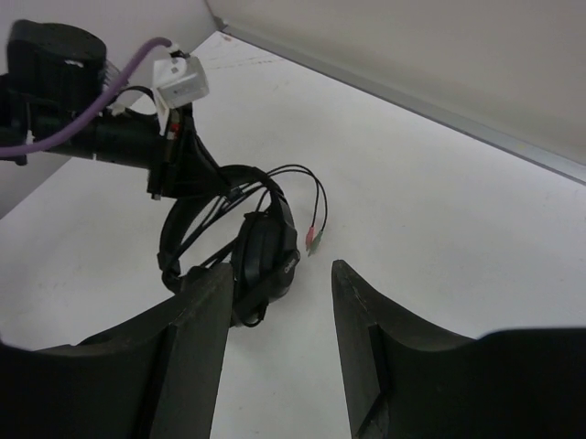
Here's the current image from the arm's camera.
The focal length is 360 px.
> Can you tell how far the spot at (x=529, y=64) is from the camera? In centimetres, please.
Around 40.4 cm
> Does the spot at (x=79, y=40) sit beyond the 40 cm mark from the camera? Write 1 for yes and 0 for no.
0
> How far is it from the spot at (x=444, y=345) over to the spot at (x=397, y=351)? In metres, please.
Around 0.010 m
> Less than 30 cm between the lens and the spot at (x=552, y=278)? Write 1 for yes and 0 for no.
0
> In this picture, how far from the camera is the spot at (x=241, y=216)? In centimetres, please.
Around 55.2 cm
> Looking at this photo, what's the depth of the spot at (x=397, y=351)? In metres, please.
Around 0.060 m
